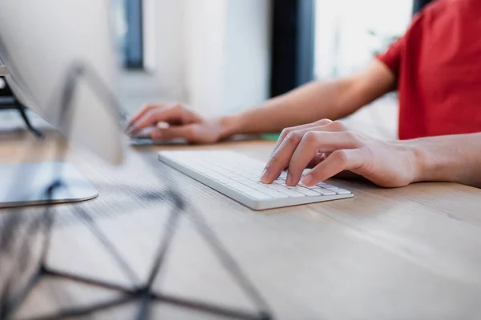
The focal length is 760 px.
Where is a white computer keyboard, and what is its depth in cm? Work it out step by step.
Location: (245, 179)
Edges: (159, 155), (349, 197)
Span in the image = sqrt((349 - 159)^2 + (197 - 155)^2) = 195 px
True span: about 21.0 cm
Depth = focal length * true span / span in the image = 760 * 21.0 / 195 = 81.8 cm
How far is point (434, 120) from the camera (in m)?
1.120
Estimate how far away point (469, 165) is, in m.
0.879
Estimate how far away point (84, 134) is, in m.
0.703
